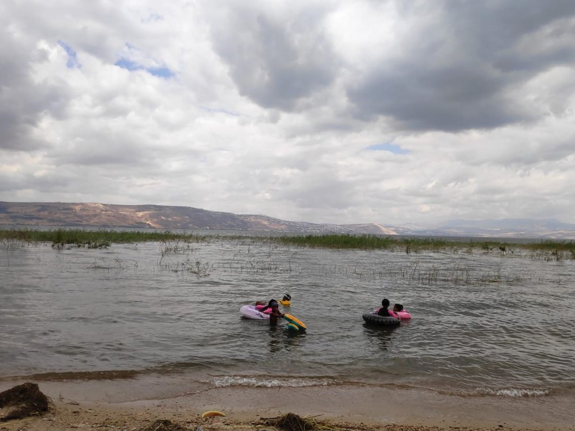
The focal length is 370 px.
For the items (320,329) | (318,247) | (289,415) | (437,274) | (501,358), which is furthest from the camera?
(318,247)

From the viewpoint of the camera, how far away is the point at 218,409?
6.93m

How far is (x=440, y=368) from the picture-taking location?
9.79 m

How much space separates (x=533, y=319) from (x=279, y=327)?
10.8 meters

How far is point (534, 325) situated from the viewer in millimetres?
14487

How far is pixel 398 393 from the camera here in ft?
26.6

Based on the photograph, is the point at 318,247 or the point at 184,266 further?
the point at 318,247

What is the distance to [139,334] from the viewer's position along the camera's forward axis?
1197 cm

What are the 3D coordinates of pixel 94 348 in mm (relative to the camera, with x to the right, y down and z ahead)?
(-5462, 3791, 10415)

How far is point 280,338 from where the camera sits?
12.2 meters

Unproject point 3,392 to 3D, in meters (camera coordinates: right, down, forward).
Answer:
(-4.91, 3.08, 6.36)

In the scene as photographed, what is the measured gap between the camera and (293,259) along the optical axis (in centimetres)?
3578

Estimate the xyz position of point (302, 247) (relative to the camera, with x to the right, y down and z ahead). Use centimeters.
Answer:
(218, 467, 5318)

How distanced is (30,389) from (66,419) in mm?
947

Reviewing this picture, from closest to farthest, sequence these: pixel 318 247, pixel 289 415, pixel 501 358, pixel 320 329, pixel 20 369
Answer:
pixel 289 415 < pixel 20 369 < pixel 501 358 < pixel 320 329 < pixel 318 247

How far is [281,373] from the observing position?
9147 millimetres

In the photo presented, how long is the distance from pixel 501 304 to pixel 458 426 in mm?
13958

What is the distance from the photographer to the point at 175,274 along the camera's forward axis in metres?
24.9

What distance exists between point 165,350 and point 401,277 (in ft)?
63.2

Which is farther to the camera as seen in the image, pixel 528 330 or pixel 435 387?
pixel 528 330

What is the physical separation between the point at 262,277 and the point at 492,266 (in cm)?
2351

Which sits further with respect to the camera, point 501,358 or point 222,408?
point 501,358

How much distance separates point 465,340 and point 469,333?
38.1 inches
